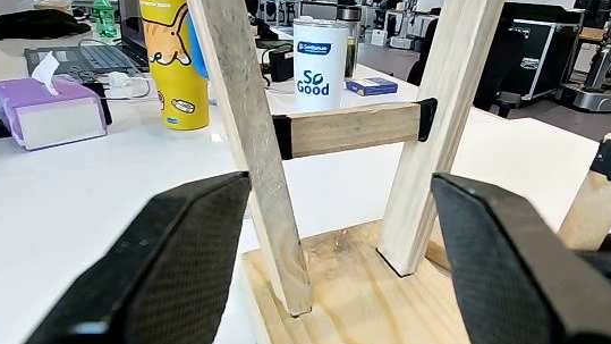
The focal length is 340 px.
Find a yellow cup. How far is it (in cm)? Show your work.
Pixel: (183, 87)
Edges: (149, 58), (191, 48)
Span in the image = √((191 - 149)² + (58 - 48)²) = 43 px
Actual span ≈ 6.4 cm
Distance from the camera = focal length · actual span / span in the image = 340 · 6.4 / 43 = 50.6 cm
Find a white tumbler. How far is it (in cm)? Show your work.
Pixel: (321, 40)
Edges: (294, 65), (345, 65)
Span in the image = 345 - 294 = 51 px
Actual span ≈ 8.0 cm
Distance from the camera = focal length · actual span / span in the image = 340 · 8.0 / 51 = 53.3 cm
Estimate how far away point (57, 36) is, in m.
1.13
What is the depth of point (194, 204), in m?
0.07
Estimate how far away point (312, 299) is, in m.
0.22
